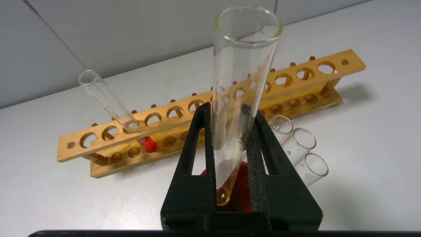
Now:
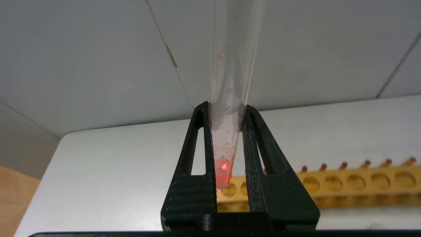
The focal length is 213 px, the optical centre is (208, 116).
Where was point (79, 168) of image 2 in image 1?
out of view
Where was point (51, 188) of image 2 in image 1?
out of view
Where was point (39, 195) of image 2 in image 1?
out of view
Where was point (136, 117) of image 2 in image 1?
[18, 94]
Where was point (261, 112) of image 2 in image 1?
[163, 61]
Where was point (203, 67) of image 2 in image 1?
[72, 11]
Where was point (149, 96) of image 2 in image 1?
[20, 60]
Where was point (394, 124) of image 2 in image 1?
[286, 48]
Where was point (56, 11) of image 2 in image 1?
out of view
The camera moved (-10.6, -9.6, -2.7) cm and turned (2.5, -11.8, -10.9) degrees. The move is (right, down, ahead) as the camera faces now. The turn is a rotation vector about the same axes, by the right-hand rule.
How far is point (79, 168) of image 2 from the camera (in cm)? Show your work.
Match in image 1: out of view, so can't triangulate
Estimated depth ≈ 52.3 cm
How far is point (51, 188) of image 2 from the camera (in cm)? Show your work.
Match in image 1: out of view, so can't triangulate
Estimated depth ≈ 50.7 cm
